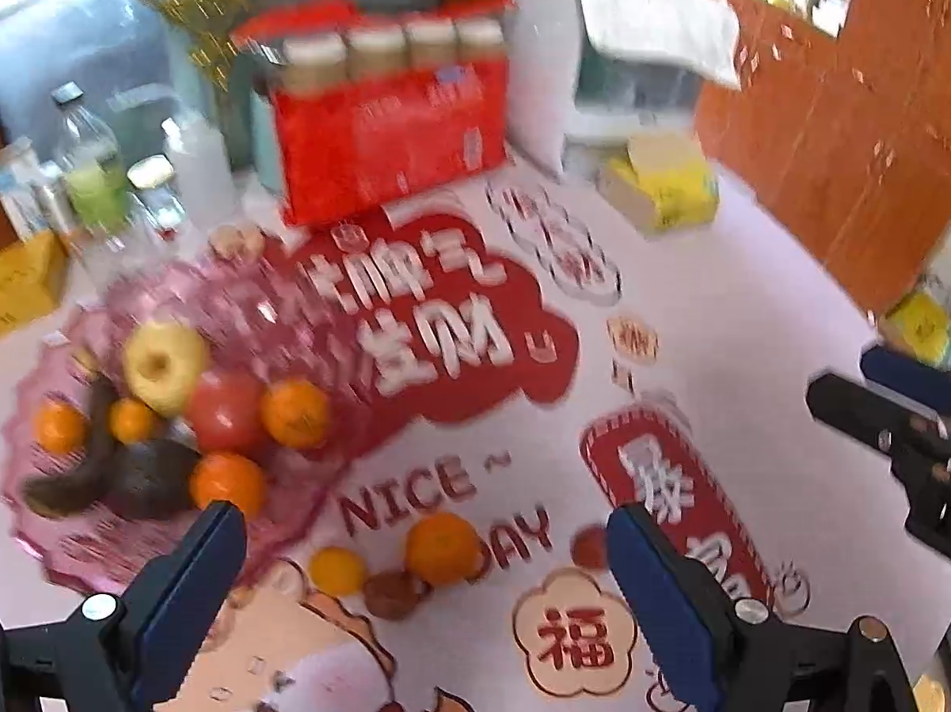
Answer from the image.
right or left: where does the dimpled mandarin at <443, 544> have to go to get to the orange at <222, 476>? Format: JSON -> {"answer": "left"}
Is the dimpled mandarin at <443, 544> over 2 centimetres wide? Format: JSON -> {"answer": true}
